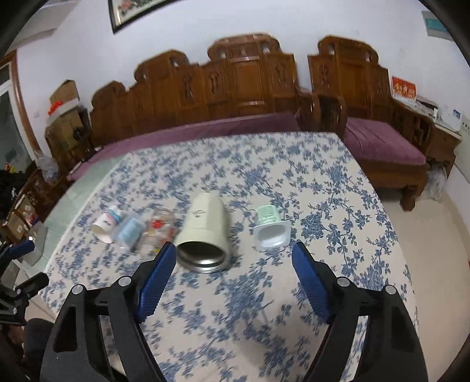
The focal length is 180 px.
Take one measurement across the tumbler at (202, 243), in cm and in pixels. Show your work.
Real size ≈ 15.0 cm
Opposite edges: (197, 194), (206, 273)
Apparent size = √((206 - 197)² + (273 - 194)²) = 80 px
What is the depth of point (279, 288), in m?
0.259
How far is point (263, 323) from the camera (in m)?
0.220
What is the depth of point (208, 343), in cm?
20.5
